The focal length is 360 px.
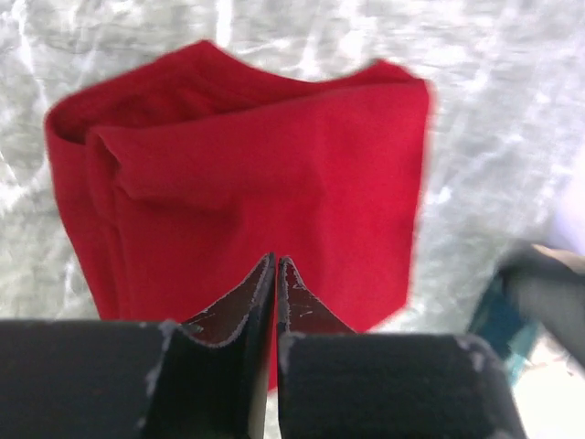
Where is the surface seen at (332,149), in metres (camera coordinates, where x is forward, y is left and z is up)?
(0.227, -0.026, 0.046)

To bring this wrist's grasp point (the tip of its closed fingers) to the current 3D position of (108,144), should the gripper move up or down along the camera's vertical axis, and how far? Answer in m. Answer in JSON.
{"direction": "up", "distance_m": 0.053}

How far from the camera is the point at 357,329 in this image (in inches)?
12.23

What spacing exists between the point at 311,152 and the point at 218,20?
0.284 ft

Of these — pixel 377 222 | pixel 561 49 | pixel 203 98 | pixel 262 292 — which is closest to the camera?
pixel 262 292

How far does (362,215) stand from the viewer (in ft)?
0.892

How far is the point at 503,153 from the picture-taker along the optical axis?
424 millimetres

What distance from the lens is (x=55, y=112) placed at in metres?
0.159

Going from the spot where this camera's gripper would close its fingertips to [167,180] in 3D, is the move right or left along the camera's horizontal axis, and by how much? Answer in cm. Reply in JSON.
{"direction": "left", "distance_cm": 5.4}

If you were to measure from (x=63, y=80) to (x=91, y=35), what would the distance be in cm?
2.4

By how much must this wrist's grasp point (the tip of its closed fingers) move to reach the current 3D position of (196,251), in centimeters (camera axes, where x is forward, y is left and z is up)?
(5.2, 4.7, 0.1)

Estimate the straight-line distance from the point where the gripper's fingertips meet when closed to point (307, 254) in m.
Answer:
0.099

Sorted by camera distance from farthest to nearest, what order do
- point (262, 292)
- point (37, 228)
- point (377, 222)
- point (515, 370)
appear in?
point (515, 370)
point (377, 222)
point (37, 228)
point (262, 292)

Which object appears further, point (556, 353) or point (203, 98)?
point (556, 353)

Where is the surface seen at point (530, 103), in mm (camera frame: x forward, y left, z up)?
(427, -289, 142)

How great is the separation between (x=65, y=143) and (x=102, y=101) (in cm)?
2.6

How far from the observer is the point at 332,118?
0.217 m

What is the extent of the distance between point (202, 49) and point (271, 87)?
46 millimetres

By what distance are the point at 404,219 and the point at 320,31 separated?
163mm

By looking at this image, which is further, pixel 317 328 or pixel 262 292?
pixel 262 292

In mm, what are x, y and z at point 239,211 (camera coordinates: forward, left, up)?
(208, 30, 6)

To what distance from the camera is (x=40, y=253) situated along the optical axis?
6.97 inches

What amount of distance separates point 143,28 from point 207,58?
3.3cm

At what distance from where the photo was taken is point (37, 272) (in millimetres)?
178

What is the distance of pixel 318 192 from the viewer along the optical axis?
0.232 meters

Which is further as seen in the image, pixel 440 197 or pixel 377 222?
pixel 440 197

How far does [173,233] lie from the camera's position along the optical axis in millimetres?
191
